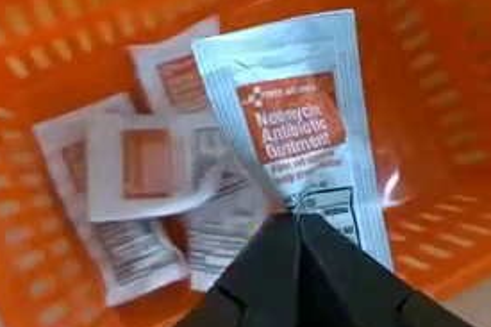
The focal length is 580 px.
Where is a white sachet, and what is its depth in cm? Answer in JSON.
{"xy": [286, 117], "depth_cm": 10.8}
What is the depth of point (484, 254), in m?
0.14
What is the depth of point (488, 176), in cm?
18.3
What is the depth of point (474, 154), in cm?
18.8
